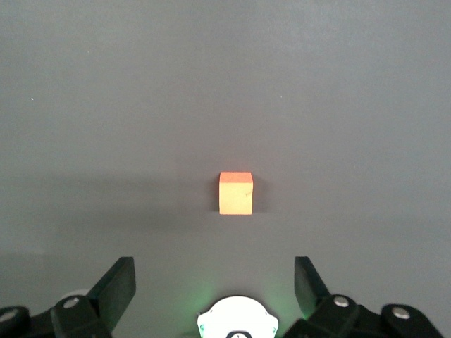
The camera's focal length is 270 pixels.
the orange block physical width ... 2.4 inches
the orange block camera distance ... 19.6 inches
